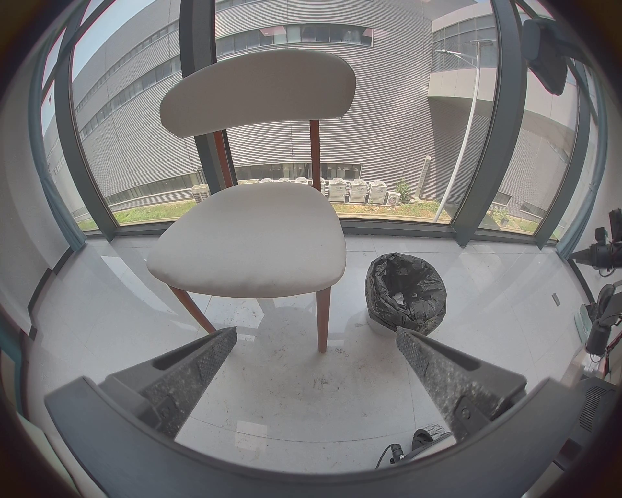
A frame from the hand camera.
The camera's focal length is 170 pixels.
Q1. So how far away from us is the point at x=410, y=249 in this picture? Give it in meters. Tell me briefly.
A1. The estimated depth of the point at x=410, y=249 from the camera is 0.892 meters.

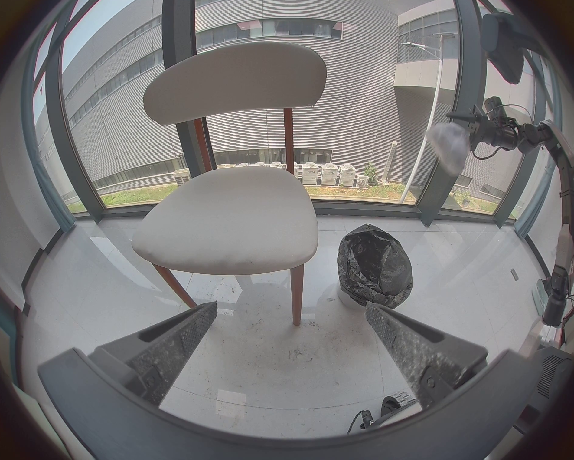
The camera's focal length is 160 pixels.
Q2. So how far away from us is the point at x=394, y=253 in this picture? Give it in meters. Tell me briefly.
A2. The estimated depth of the point at x=394, y=253 from the camera is 0.417 meters.

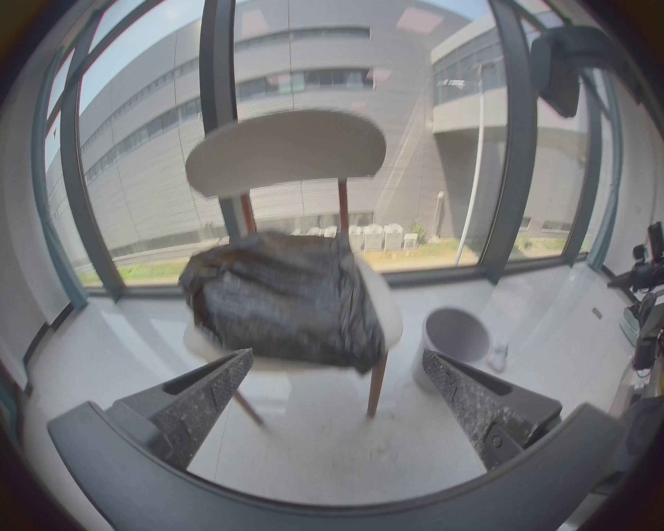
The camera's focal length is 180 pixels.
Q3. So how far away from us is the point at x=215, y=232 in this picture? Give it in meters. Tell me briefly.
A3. The estimated depth of the point at x=215, y=232 from the camera is 0.818 meters.

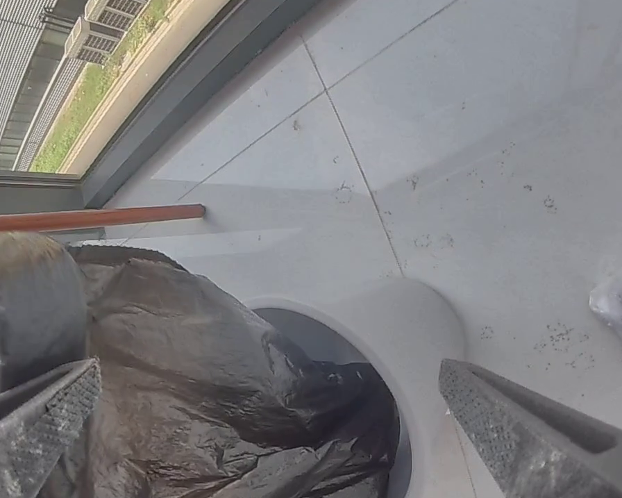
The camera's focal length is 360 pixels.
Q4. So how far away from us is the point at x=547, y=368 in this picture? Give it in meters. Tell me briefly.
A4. The estimated depth of the point at x=547, y=368 from the camera is 0.378 meters.

